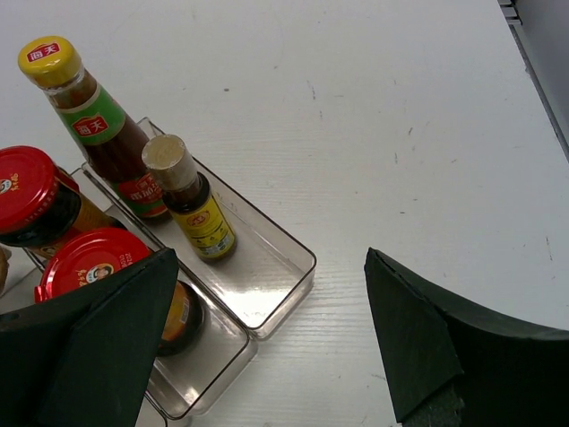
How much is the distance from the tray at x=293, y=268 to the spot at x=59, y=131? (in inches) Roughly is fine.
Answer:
13 inches.
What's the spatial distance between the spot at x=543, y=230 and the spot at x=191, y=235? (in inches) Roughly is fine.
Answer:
13 inches.
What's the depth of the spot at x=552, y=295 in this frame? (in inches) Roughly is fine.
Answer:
13 inches.
